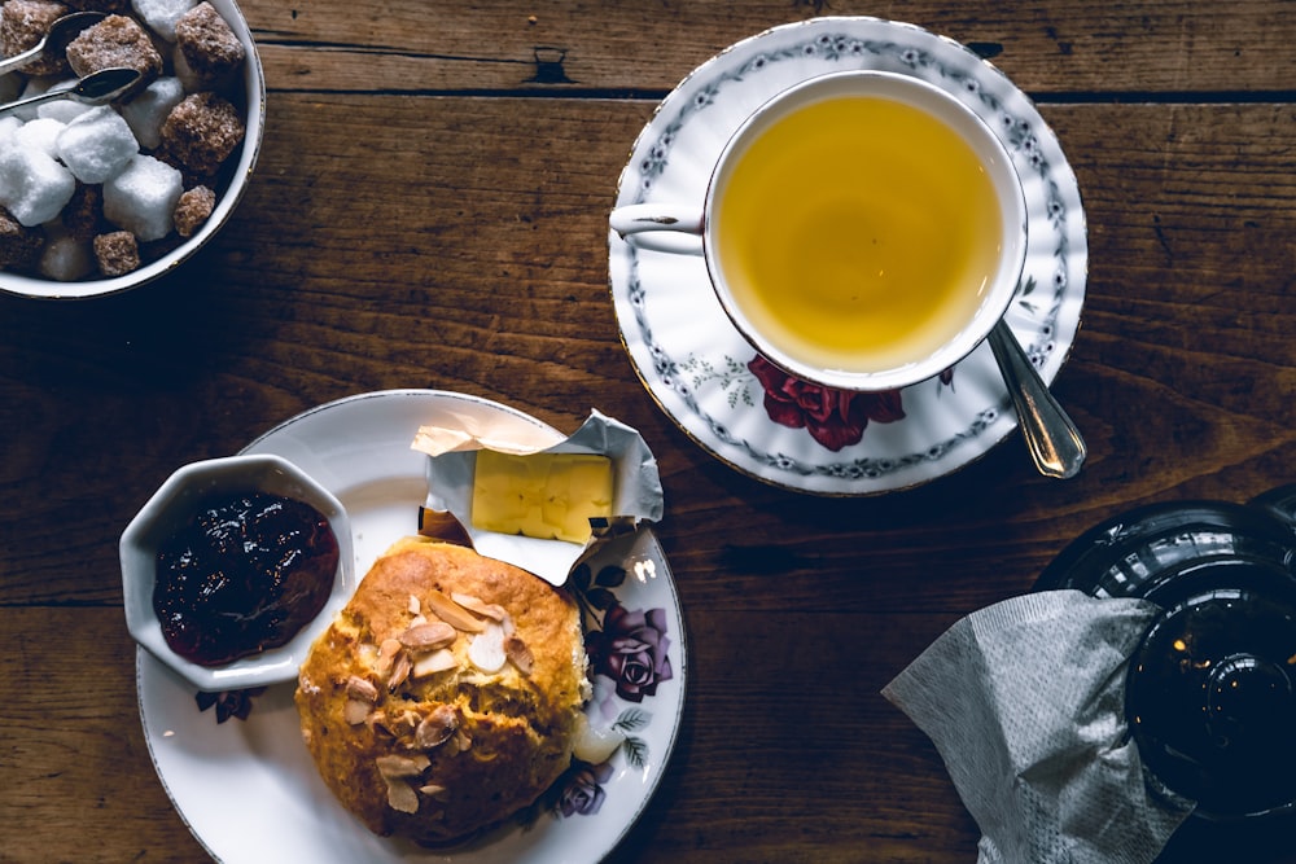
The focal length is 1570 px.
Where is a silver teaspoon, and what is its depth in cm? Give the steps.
Position in the image: (1037, 409)
Edge pixels: (994, 325), (1071, 476)
Size in the image = sqrt((1071 - 994)^2 + (476 - 325)^2) = 169 px
True size ≈ 4.8 cm
Distance = focal length * true size / size in the image = 1570 * 4.8 / 169 = 44.6 cm
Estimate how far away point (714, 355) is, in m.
0.467
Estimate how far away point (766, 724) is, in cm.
50.7
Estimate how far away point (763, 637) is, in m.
0.507
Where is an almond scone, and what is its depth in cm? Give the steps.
Position in the image: (443, 693)
Edge pixels: (363, 820), (524, 571)
Size in the image = sqrt((524 - 363)^2 + (820 - 571)^2) = 297 px
True size ≈ 8.9 cm
Distance = focal length * true size / size in the image = 1570 * 8.9 / 297 = 47.0 cm
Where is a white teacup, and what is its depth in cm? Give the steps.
Position in the image: (856, 231)
Edge pixels: (611, 223), (1023, 235)
Size in the image = sqrt((1023 - 611)^2 + (235 - 223)^2) = 412 px
True size ≈ 11.6 cm
Distance = focal length * true size / size in the image = 1570 * 11.6 / 412 = 44.2 cm
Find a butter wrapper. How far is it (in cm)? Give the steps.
Position in the image: (507, 439)
Edge pixels: (429, 481), (660, 488)
Size in the image = sqrt((660 - 429)^2 + (488 - 481)^2) = 231 px
True size ≈ 7.1 cm
Distance = focal length * true size / size in the image = 1570 * 7.1 / 231 = 48.3 cm
